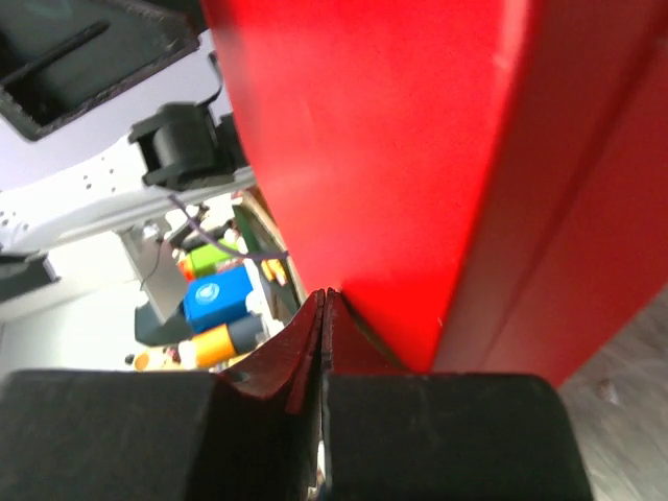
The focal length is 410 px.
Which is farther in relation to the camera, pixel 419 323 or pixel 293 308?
pixel 293 308

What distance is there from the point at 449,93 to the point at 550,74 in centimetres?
1.3

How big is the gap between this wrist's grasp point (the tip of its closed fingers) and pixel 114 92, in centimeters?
13.2

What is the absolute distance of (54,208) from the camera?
1.408 ft

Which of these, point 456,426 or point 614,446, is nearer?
point 456,426

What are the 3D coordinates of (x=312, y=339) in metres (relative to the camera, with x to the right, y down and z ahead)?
(-0.007, 0.022, 0.098)

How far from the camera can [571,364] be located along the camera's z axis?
0.122 m

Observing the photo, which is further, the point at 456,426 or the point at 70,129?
the point at 70,129

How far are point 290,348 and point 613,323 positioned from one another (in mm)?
85

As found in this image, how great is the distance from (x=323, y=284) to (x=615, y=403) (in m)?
0.114

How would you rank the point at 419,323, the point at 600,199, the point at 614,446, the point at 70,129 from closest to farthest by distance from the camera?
the point at 600,199 → the point at 419,323 → the point at 614,446 → the point at 70,129

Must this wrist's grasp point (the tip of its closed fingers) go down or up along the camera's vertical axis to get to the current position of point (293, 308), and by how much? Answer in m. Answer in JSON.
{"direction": "down", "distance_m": 0.104}

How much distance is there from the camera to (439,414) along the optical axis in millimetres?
31

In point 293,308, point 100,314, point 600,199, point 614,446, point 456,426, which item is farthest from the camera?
point 100,314

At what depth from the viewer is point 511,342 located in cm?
9.1

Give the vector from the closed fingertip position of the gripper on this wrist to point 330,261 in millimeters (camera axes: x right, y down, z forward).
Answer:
(1, -13, 5)

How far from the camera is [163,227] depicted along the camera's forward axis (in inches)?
48.38

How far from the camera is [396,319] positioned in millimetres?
101

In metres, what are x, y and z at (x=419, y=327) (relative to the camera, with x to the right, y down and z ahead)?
(0.017, 0.017, 0.088)

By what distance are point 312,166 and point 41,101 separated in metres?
0.133

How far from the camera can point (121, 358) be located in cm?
333.7

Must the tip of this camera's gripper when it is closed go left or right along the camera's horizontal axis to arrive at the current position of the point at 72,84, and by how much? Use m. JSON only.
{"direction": "left", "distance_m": 0.111}

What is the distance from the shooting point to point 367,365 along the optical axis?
0.261 feet

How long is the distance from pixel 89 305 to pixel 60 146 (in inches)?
139.64

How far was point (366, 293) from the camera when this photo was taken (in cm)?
12.0

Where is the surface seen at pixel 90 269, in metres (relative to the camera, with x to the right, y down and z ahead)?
(-2.307, 0.198, 3.734)

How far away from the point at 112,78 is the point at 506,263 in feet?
0.603
